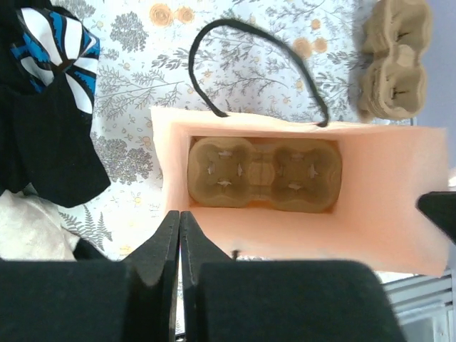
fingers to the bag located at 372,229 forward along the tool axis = 5.1 centimeters
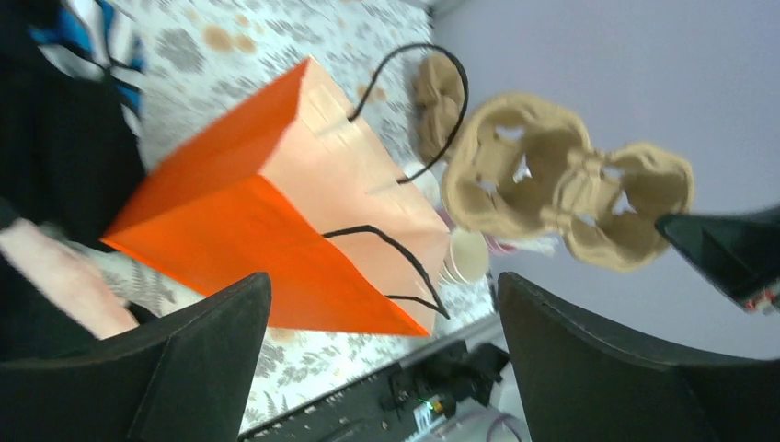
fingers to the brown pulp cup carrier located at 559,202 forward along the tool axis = 12.6 centimeters
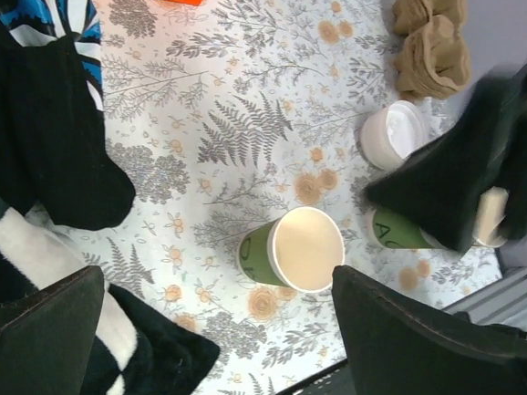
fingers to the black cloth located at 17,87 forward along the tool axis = 19.4 centimeters
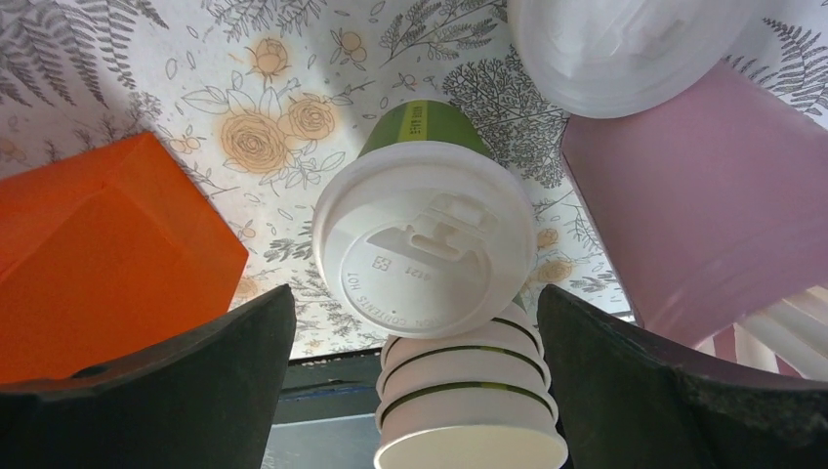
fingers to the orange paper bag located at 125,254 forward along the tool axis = 4.9 centimeters
